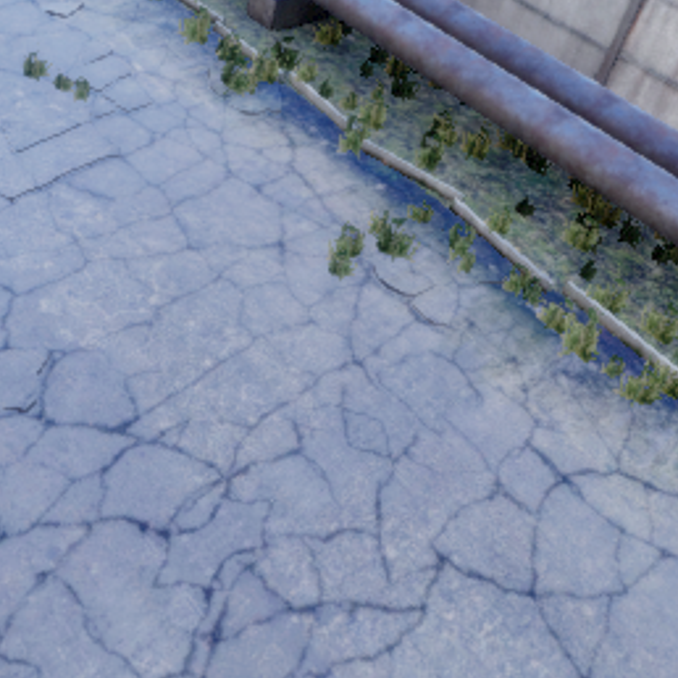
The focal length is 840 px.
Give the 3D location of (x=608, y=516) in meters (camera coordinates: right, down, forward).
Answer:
(2.18, 1.35, 7.27)

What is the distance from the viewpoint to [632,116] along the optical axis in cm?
932

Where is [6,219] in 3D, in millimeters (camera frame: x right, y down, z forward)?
(-3208, -1191, 8028)

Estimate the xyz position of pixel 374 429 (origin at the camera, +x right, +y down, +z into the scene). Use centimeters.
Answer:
(30, 68, 734)

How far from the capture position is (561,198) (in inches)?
400

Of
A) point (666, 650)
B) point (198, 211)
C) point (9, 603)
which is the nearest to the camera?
point (9, 603)

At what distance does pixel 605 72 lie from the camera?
11.3m

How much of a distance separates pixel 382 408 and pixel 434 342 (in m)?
1.00

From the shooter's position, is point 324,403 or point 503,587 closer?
point 503,587

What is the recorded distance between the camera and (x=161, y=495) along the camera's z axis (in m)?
6.56

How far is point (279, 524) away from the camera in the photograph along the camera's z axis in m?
6.61

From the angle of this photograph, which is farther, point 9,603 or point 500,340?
point 500,340

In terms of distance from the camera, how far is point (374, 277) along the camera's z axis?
855cm

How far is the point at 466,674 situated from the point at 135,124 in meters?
6.48

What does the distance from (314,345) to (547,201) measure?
395cm

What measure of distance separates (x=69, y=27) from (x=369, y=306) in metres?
5.83

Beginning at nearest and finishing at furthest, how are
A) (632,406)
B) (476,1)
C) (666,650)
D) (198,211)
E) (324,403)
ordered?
(666,650) → (324,403) → (632,406) → (198,211) → (476,1)

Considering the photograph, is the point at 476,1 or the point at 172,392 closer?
the point at 172,392

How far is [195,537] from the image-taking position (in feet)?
21.0

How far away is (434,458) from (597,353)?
2051 mm

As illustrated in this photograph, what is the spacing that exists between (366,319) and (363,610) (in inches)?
107

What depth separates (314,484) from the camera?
6.88 m

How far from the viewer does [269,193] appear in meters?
9.09
